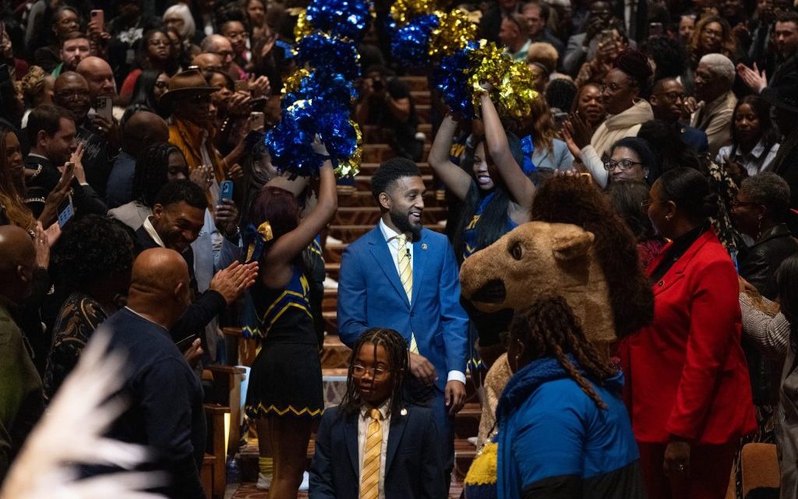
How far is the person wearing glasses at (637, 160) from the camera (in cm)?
1193.7
